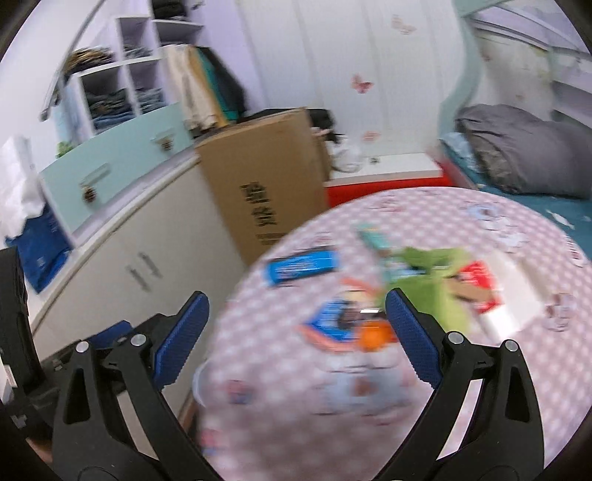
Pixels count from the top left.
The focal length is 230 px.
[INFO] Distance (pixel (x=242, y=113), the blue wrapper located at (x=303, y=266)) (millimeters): 1125
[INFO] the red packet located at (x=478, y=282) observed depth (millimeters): 193
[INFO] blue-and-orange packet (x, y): (x=340, y=326)
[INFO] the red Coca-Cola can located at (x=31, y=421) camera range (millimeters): not in frame
